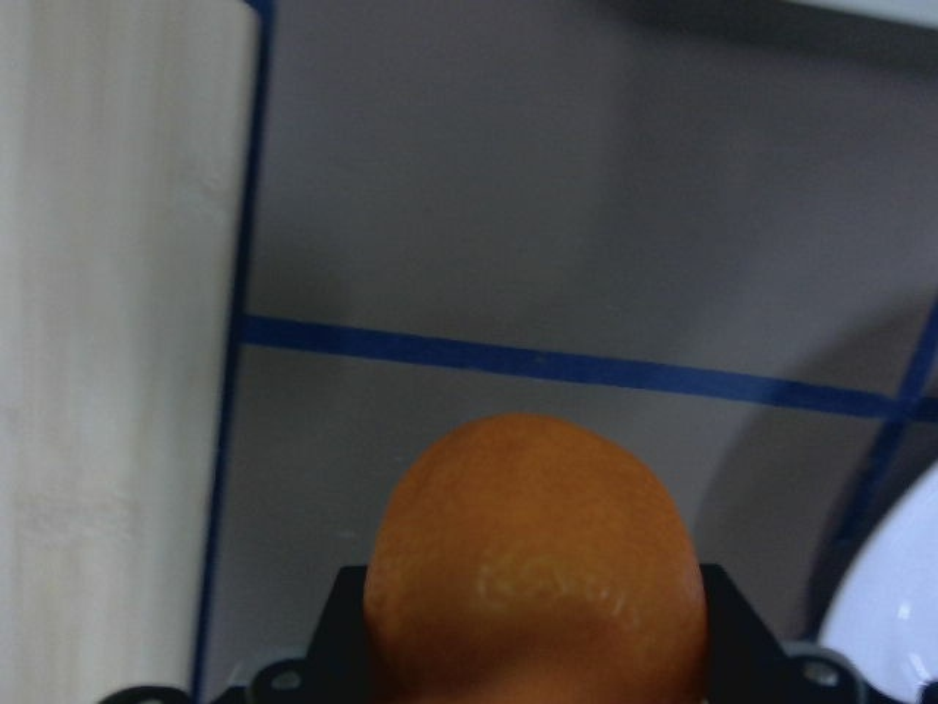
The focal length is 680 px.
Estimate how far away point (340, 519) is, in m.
0.24
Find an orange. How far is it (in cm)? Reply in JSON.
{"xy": [535, 571], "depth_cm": 12.4}
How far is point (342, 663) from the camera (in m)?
0.12
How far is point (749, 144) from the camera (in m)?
0.21
